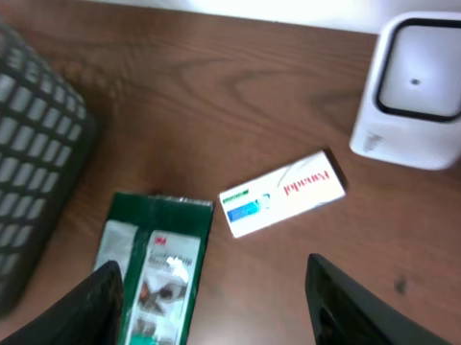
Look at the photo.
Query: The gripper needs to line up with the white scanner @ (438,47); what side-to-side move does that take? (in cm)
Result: right: 20.1 centimetres
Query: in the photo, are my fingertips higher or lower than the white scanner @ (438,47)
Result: lower
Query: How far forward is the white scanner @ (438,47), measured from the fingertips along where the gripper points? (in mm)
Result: 219 millimetres
